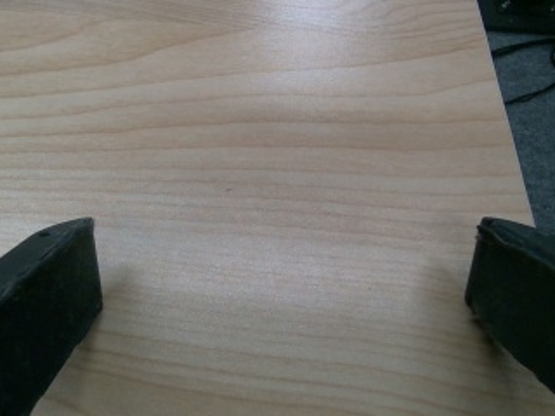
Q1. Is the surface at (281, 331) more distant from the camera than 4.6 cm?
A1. Yes

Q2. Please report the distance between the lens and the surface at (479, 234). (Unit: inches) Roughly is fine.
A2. About 3 in

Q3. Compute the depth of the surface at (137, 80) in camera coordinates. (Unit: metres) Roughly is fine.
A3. About 0.13 m

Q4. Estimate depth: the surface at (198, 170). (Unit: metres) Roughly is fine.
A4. About 0.11 m

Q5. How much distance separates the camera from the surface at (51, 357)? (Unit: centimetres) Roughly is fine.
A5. About 7 cm

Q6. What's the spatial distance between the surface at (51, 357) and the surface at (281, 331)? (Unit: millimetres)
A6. About 50 mm

